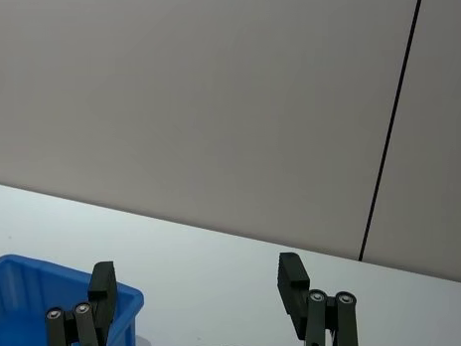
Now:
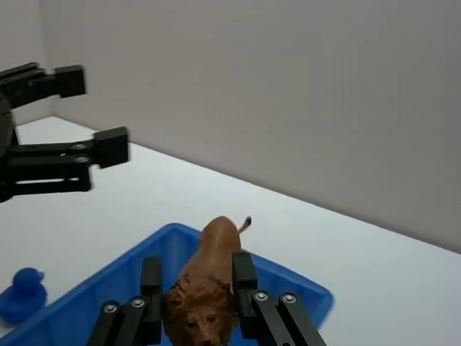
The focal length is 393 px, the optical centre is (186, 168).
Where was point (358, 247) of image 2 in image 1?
[189, 249]
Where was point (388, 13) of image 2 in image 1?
[184, 51]
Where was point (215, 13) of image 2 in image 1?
[44, 52]
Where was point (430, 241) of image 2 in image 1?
[248, 235]
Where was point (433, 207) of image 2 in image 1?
[244, 207]
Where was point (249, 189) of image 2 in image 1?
[98, 211]
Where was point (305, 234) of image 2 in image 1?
[145, 245]
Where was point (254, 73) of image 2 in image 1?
[88, 105]
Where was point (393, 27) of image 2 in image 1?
[190, 63]
